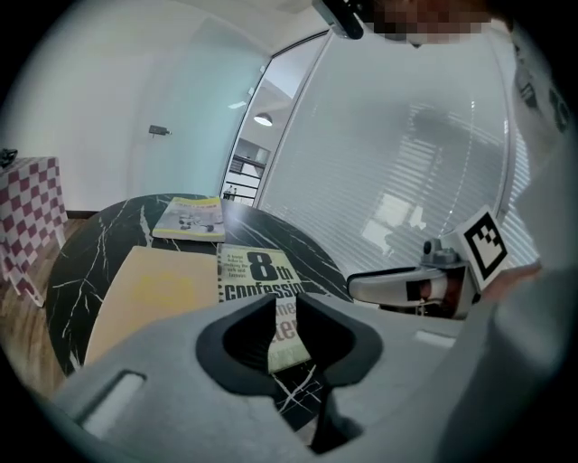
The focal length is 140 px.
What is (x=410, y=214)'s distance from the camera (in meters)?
0.385

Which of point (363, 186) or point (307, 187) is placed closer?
point (363, 186)

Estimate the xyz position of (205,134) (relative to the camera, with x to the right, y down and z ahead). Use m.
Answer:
(-0.889, -1.007, 1.128)

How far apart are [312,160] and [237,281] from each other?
66.0 cm

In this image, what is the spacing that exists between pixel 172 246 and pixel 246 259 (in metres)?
0.181

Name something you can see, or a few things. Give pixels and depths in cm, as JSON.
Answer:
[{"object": "paperback", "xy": [258, 270], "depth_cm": 26.7}]

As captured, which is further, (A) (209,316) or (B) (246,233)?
(B) (246,233)

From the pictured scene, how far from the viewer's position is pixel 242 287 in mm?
215

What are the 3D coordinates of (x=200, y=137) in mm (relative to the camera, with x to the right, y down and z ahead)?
(-939, -962, 1114)

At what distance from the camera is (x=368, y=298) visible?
0.401 feet

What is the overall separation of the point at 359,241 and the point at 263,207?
2.145ft

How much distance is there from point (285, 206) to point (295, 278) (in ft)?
1.809

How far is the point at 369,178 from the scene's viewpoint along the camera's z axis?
0.480 metres

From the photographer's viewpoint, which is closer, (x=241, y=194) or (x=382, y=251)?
(x=382, y=251)

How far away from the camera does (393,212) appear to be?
426 mm

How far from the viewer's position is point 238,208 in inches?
24.70

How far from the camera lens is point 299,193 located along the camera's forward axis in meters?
0.717

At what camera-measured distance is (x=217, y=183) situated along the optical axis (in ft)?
4.962
